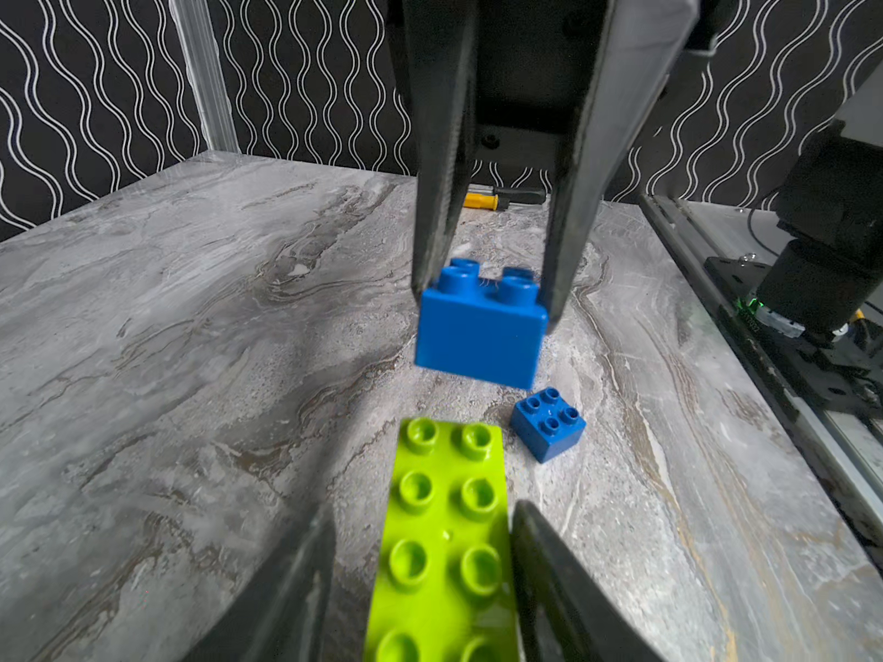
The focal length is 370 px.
Q1. I want to know the distance between the gripper fingertips and the long lime green brick located at [443, 596]. Answer in cm. Just the number.
A1. 2.0

